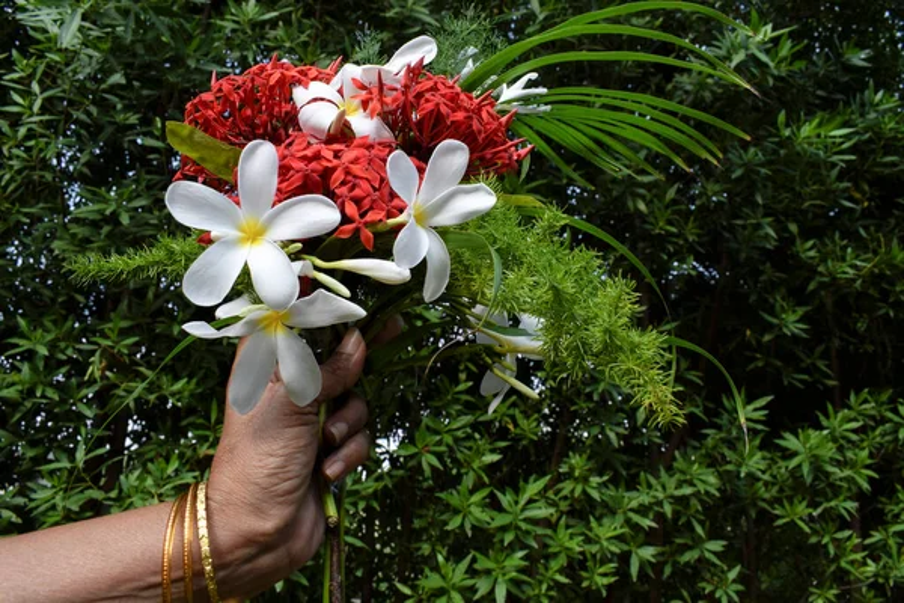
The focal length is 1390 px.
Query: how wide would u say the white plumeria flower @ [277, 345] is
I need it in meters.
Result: 0.07 m
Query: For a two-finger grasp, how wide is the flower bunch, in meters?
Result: 0.18 m
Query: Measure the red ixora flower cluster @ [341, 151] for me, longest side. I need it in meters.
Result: 0.18 m
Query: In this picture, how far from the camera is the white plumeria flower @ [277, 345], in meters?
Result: 0.69 m
